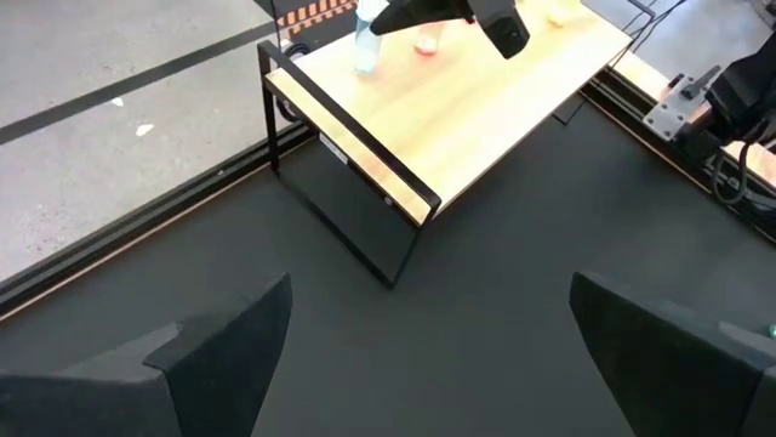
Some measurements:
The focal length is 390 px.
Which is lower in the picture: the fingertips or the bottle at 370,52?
the fingertips
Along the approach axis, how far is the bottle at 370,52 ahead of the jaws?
275 mm
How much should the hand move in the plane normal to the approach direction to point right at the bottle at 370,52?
29 mm to the left, 78 mm up
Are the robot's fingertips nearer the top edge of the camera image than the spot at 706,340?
yes
